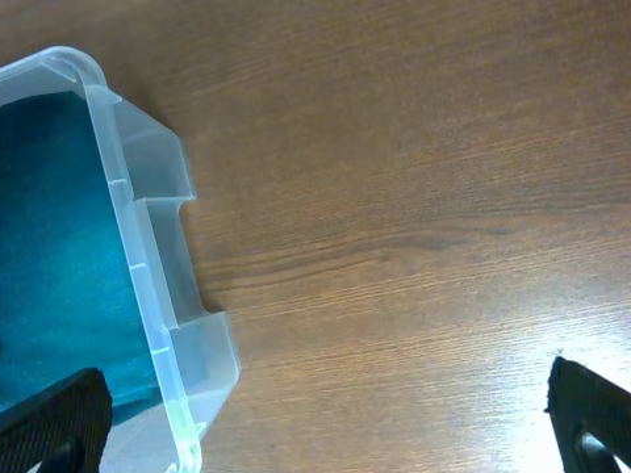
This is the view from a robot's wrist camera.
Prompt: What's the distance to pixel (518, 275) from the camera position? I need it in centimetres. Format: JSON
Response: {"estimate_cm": 34}

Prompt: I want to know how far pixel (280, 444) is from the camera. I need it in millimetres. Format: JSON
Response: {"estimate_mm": 377}

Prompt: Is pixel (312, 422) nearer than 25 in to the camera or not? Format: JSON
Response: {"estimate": true}

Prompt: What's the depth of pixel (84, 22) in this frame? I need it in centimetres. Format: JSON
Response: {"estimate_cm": 40}

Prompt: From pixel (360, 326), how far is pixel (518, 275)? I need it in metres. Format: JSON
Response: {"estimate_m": 0.13}

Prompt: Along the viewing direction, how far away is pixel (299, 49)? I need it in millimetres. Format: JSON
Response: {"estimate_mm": 364}

